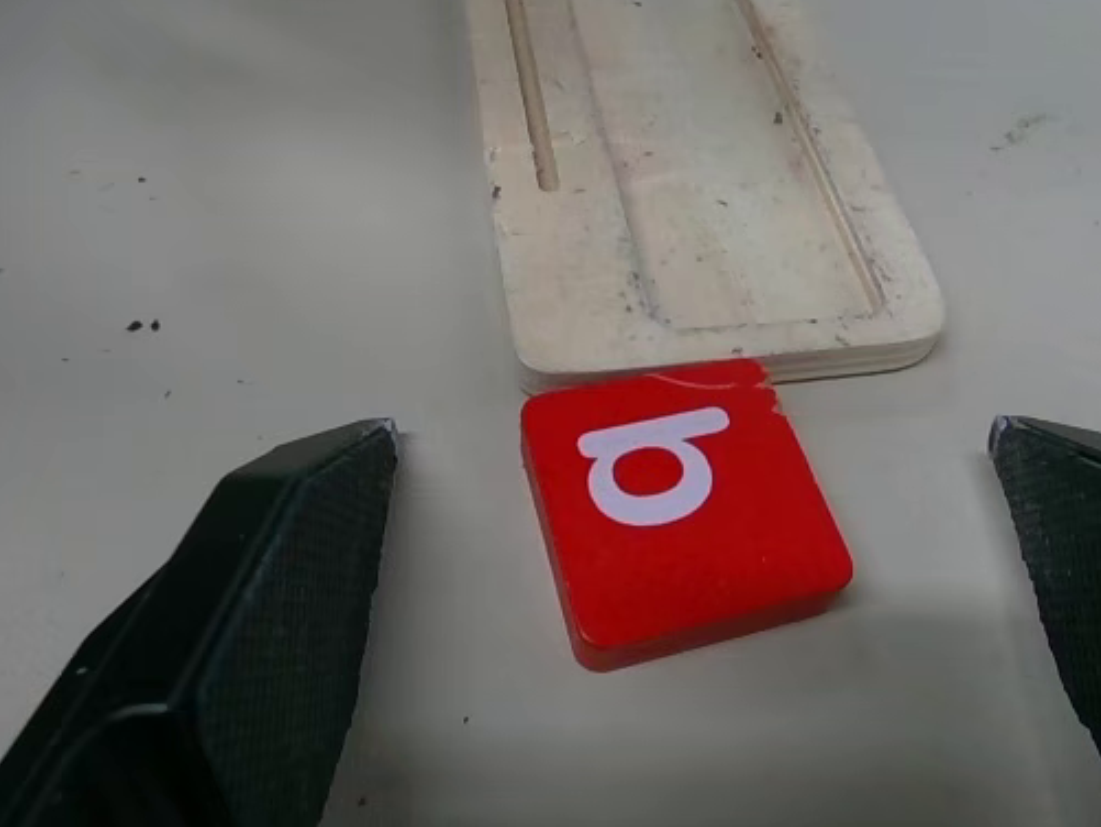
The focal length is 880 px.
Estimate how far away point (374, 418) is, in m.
0.102
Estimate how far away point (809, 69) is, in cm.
14.6
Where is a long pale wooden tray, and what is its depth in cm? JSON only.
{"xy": [695, 210], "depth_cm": 12.6}
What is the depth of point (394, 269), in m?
0.117
